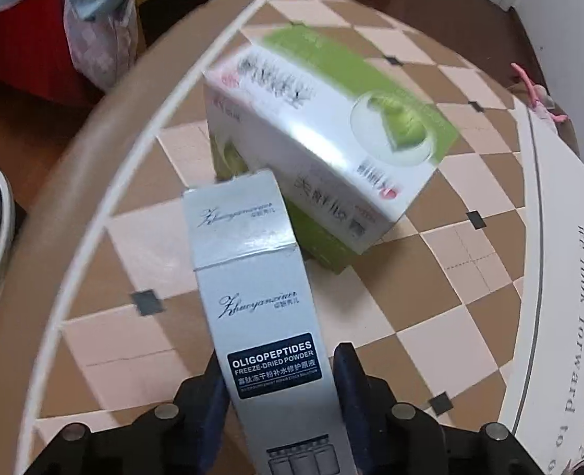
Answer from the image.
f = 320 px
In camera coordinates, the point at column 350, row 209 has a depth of 4.1 inches.
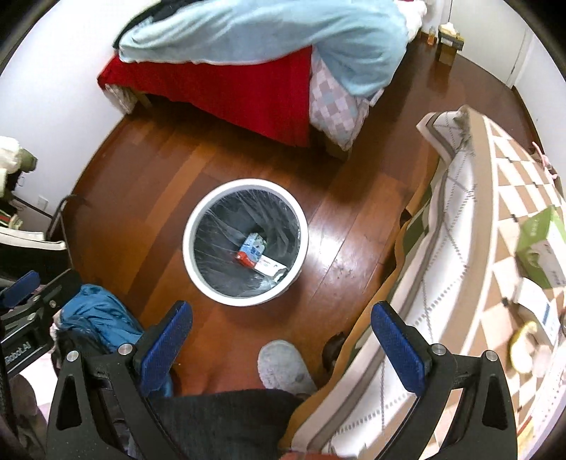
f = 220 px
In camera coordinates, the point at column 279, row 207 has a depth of 17.2 inches.
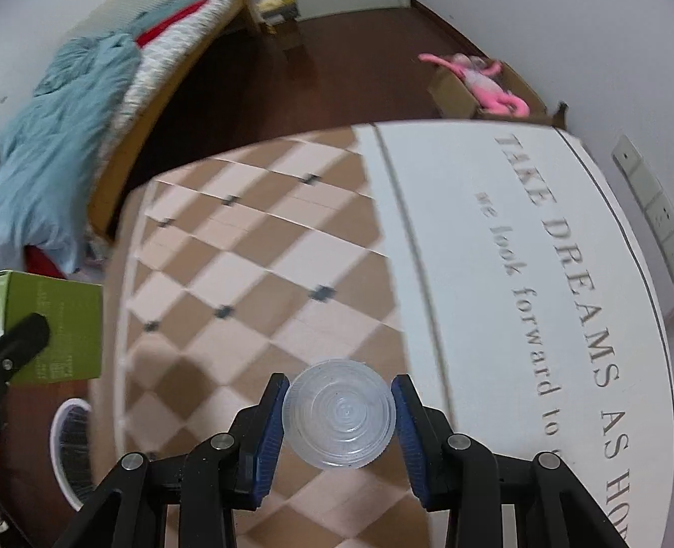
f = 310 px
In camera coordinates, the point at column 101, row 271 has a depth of 19.0 inches.
